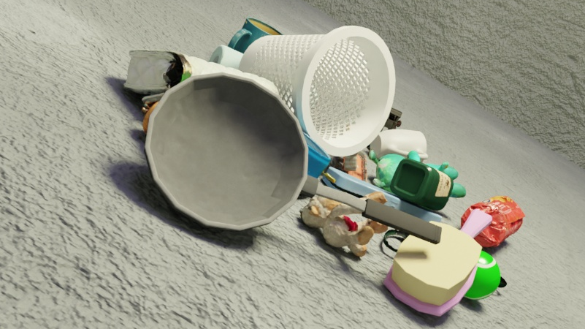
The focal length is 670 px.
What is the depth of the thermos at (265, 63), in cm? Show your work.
Opposite edges: (209, 60), (321, 35)
Real span across the line of sight: about 20.5 cm
Span in the image = sqrt((321 - 209)^2 + (60 - 35)^2) = 115 px
Distance = focal length * real span / span in the image = 670 * 20.5 / 115 = 119.4 cm
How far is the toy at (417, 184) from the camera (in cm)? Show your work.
Opposite edges: (369, 158), (466, 192)
Real span across the line of sight: about 17.3 cm
Span in the image = sqrt((466 - 369)^2 + (192 - 158)^2) = 103 px
Distance = focal length * real span / span in the image = 670 * 17.3 / 103 = 112.5 cm
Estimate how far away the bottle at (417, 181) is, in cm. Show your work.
Opposite edges: (394, 173), (449, 197)
Real span across the line of sight: about 9.5 cm
Span in the image = sqrt((449 - 394)^2 + (197 - 173)^2) = 60 px
Distance = focal length * real span / span in the image = 670 * 9.5 / 60 = 106.1 cm
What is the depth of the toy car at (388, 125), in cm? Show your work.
Opposite edges: (394, 108), (369, 149)
Real span across the line of sight: about 9.5 cm
Span in the image = sqrt((394 - 369)^2 + (149 - 108)^2) = 48 px
Distance = focal length * real span / span in the image = 670 * 9.5 / 48 = 132.6 cm
